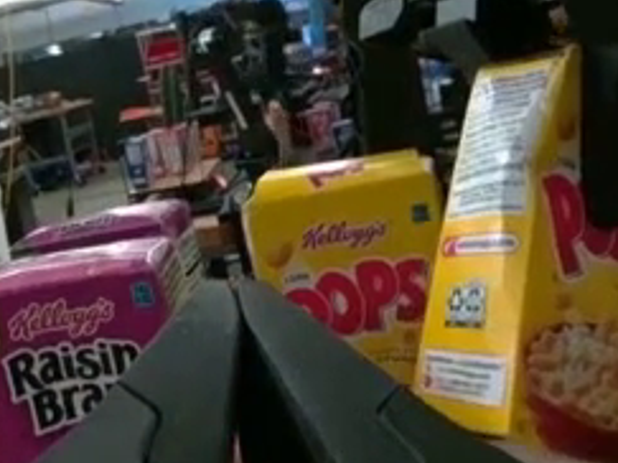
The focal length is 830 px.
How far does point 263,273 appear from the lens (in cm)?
33.8

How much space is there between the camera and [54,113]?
16.329ft

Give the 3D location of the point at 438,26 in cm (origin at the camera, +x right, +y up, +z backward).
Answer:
(4.7, 7.7, -31.8)

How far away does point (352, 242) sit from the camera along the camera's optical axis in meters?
0.331

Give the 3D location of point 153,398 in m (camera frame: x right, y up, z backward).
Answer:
(-0.014, -0.014, -0.071)

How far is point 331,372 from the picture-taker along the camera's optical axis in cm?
7.9

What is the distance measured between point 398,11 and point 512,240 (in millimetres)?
123

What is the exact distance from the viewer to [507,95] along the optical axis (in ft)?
0.934

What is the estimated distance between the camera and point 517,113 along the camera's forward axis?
10.87 inches

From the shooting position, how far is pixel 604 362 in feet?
0.867

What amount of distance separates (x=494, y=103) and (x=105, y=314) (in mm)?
147

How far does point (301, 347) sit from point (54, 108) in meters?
5.205

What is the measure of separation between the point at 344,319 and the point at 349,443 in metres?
0.271

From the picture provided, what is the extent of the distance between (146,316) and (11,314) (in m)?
0.044

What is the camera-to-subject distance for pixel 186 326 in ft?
0.289

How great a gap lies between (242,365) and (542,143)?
197 mm

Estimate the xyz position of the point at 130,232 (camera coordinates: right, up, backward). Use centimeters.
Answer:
(-7.2, -0.1, -32.6)

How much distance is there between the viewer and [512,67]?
0.289 metres
